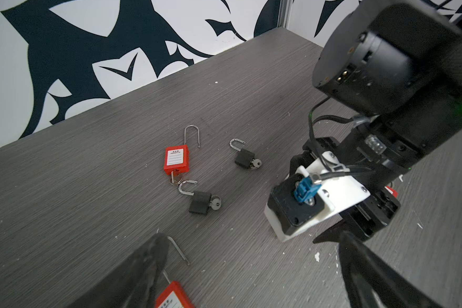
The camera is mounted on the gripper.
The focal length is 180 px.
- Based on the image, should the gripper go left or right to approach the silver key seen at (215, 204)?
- Left.
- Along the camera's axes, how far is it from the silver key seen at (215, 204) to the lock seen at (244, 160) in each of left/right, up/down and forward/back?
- Right by 5 centimeters, up by 6 centimeters, forward by 4 centimeters.
